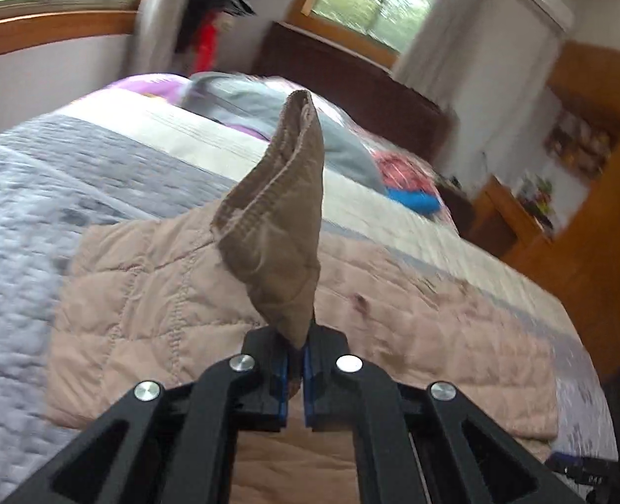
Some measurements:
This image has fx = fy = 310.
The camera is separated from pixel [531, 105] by 2.2 m.
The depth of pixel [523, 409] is 0.3 m.
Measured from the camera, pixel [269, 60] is 2.2 m away.
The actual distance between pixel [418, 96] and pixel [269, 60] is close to 1.3 m.
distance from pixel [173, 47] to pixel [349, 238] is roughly 1.9 m
